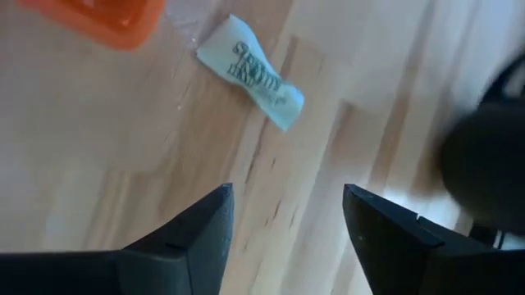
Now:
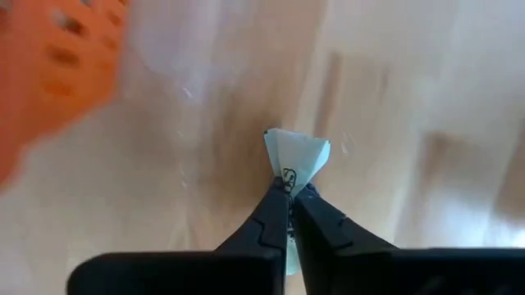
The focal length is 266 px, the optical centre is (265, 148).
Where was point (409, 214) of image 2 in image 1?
[328, 183]
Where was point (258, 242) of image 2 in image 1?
on the gripper
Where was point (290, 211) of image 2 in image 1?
on the gripper
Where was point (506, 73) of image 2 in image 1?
[379, 103]
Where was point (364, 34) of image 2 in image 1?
[309, 66]
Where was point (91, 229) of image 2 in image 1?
[109, 174]
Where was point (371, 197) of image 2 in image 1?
[306, 169]
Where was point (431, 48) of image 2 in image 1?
[343, 82]
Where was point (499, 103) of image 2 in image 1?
[376, 120]
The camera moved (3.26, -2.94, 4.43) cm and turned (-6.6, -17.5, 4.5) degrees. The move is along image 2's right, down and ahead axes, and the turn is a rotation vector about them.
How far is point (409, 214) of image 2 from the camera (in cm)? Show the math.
Match in image 1: (328, 183)
Lens distortion: small
Corrected for the turn = (328, 183) rotated by (6.6, 17.5, -4.5) degrees = (425, 145)
Shift in y = 145 - 214 = -69 px
Pixels from centre = 145 - 148 = -3 px
Depth = (focal length * move down - pixels from centre * move ahead) / shift = (266 * (-2.94) - (-3) * 4.43) / (-69) = (-782.04 - (-13.29)) / (-69) = -768.75 / (-69) = 11.1 cm
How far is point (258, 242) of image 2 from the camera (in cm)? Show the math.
Match in image 1: it moves with the camera, so can't triangulate
Estimated depth: about 6.2 cm
